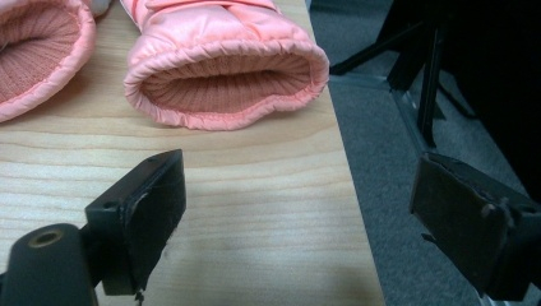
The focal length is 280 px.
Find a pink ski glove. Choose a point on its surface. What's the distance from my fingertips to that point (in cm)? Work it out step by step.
Where the fingertips would meet: pixel (291, 168), depth ≈ 11.2 cm
Pink ski glove: pixel (227, 65), depth ≈ 12.9 cm
Forward = object depth - fingertip depth = 12.9 - 11.2 = 1.7 cm
Right of the fingertips ≈ -2.8 cm
Down from the fingertips ≈ -4.7 cm
Total distance = √(forward² + right² + down²) = √(1.7² + (-2.8)² + (-4.7)²) = 5.7 cm
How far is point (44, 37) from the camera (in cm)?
13.0
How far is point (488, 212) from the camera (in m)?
0.063
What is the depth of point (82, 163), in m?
0.128
